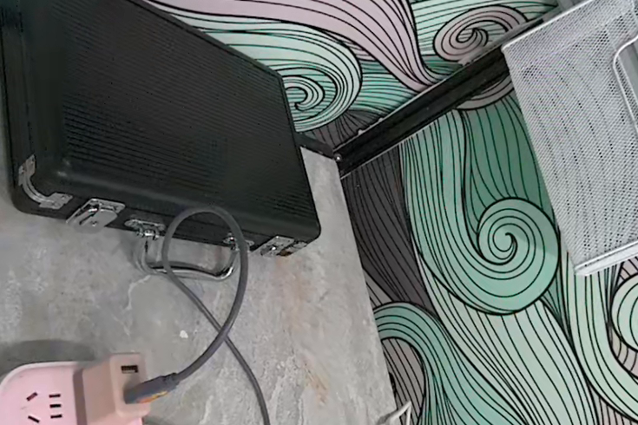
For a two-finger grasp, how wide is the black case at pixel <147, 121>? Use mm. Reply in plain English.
Something like 283 millimetres.

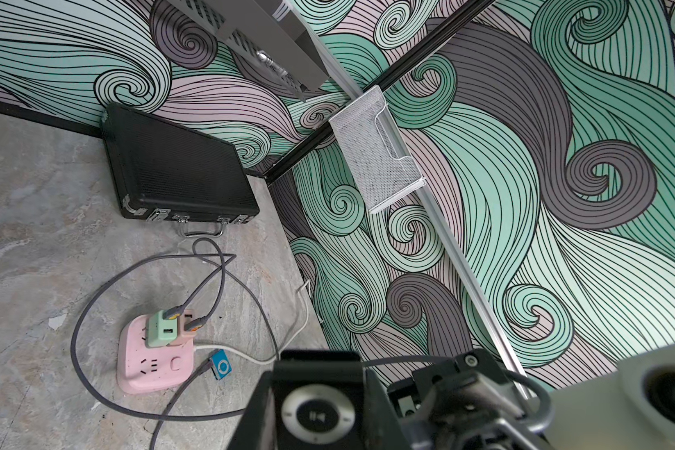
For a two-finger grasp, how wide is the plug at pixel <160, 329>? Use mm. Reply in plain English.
Something like 42 millimetres.

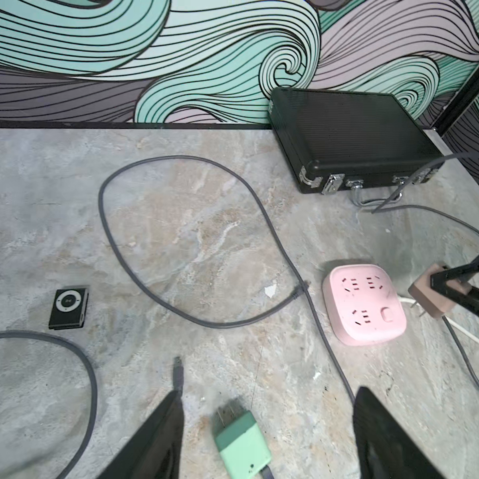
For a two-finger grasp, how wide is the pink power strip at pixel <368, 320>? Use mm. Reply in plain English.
Something like 100 millimetres.

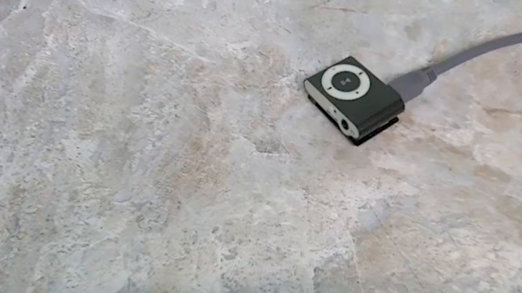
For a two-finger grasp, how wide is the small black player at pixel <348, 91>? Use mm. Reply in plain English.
Something like 41 millimetres.

